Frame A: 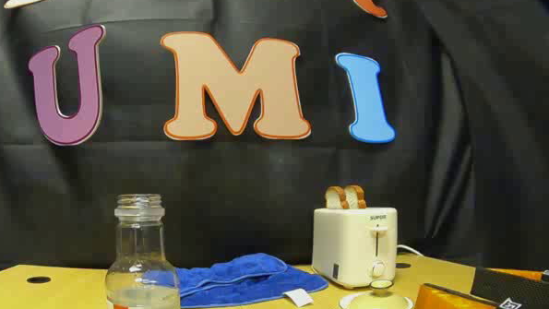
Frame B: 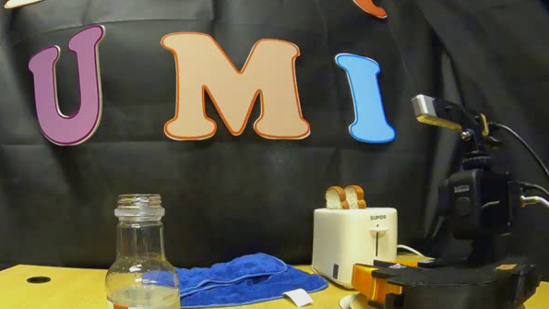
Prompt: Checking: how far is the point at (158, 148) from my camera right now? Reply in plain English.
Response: 58 cm.

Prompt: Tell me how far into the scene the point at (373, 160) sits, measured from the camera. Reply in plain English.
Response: Around 74 cm.

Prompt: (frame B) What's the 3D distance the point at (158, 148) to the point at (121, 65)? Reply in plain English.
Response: Just about 24 cm.

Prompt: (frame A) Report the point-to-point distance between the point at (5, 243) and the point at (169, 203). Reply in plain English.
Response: Looks like 42 cm.

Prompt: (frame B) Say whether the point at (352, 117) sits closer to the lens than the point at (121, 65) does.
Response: no

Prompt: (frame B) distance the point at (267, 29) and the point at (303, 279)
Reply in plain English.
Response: They're about 67 cm apart.

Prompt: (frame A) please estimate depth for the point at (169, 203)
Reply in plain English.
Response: Depth: 57 cm.

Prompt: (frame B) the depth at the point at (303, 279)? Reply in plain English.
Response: 51 cm or so.

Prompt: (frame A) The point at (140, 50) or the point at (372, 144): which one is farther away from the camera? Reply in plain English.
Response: The point at (372, 144).

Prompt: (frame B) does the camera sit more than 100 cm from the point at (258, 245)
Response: no

